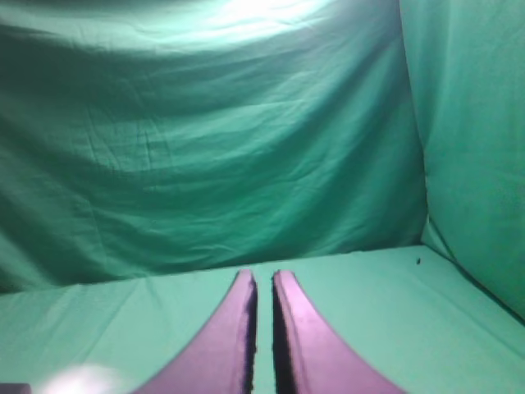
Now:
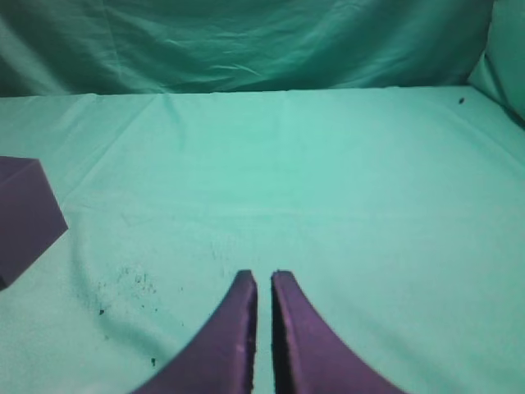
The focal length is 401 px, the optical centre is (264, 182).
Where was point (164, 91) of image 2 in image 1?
[147, 274]
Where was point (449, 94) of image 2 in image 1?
[406, 255]
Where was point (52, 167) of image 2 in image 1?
[35, 373]
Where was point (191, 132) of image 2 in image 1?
[173, 319]
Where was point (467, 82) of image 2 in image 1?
[421, 242]
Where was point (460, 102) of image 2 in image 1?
[418, 262]
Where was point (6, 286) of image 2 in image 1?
out of view
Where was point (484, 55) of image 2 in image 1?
[429, 218]
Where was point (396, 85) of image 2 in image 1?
[360, 250]
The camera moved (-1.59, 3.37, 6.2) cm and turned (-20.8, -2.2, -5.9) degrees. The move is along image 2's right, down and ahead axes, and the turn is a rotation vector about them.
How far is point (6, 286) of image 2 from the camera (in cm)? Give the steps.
Match in image 1: out of view, so can't triangulate
Estimated depth ≈ 34.5 cm
